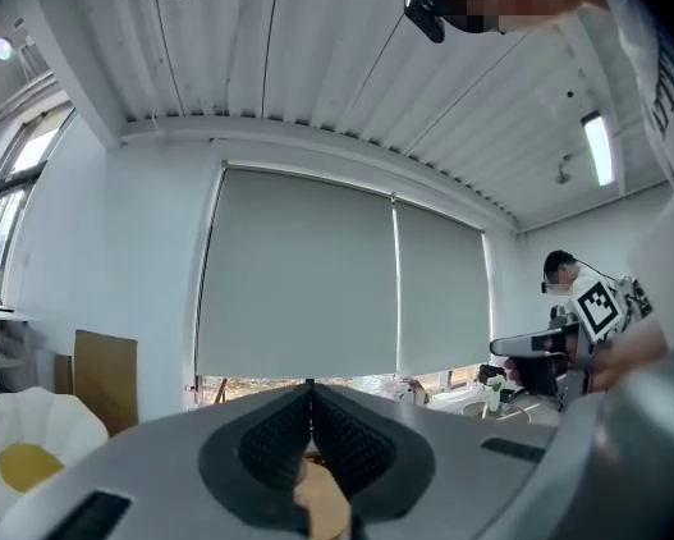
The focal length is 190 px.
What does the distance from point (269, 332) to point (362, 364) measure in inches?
31.99

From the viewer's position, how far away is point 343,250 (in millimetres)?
1708

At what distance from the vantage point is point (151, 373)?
0.821m

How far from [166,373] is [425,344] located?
215.7 cm

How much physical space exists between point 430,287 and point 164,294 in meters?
2.313

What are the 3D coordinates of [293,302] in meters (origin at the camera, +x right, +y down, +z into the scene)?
(-0.336, 0.252, 1.456)

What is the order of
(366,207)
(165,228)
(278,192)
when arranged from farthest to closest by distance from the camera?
(366,207), (278,192), (165,228)

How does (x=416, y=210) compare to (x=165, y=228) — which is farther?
(x=416, y=210)

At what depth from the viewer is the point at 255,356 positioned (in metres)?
1.256

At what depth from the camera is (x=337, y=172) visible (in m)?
1.755

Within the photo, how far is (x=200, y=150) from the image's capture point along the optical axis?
134.1 cm

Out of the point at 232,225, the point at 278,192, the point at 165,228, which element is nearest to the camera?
the point at 165,228

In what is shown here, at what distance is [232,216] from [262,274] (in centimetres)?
56.9

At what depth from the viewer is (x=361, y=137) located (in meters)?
1.786

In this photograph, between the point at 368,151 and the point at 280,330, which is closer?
the point at 280,330

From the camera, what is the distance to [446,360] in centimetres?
177.4

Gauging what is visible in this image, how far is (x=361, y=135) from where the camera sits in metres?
1.759

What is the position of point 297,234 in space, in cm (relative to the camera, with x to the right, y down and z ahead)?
(-33.0, -30.1, 160.5)

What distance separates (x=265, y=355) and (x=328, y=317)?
56.9cm

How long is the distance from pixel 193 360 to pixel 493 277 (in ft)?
11.092

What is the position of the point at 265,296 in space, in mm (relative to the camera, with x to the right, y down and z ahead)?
(-545, 196, 1398)

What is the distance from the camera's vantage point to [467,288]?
6.944ft

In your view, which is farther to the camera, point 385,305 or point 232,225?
point 385,305
